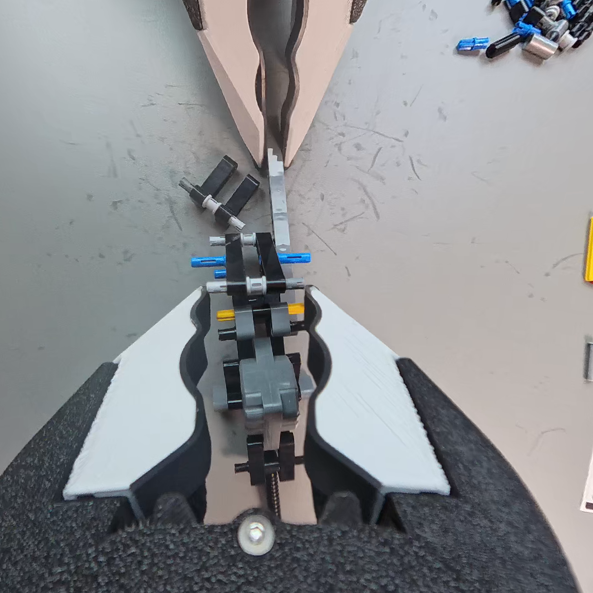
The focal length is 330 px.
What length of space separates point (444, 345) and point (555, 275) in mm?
83

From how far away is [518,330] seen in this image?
0.722 feet

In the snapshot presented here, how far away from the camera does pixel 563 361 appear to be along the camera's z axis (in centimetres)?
22.5

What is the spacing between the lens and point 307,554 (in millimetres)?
47

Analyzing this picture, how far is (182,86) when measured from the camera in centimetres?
18.5

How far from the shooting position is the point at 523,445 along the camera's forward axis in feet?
0.715

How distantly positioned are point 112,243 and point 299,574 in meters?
0.179

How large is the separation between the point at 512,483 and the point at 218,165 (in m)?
0.177

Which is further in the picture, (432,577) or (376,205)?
(376,205)

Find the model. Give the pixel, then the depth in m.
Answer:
(260, 355), 0.141 m

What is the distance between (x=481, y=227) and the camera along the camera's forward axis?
0.218 m

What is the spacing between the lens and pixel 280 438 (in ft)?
0.495

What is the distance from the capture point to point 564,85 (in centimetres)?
23.2

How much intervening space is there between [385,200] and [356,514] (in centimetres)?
18.1

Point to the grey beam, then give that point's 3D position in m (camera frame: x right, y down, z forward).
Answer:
(277, 203), at (-0.013, -0.050, 0.184)

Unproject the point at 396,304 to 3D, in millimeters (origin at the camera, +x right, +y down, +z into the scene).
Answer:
(57, 6, 205)

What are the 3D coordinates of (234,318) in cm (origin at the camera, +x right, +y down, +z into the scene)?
(-2.8, 1.0, 13.9)

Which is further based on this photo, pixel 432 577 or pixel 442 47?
pixel 442 47
